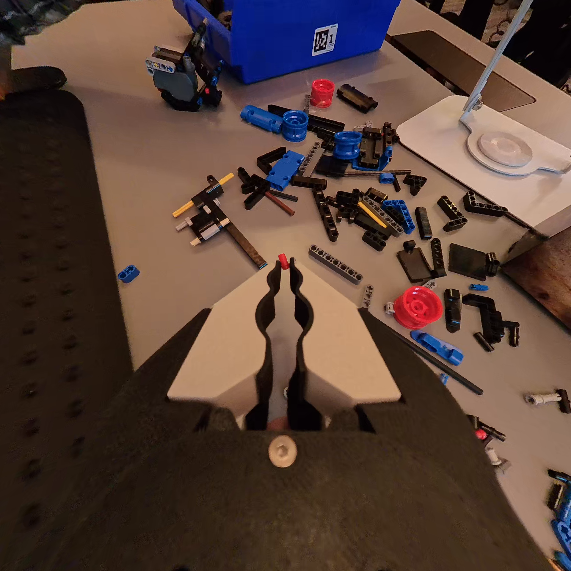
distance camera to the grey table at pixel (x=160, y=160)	0.270 m.
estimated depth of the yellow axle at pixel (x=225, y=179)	0.241 m.
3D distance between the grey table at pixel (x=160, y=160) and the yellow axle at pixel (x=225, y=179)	0.092 m.
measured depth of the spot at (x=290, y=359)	0.183 m.
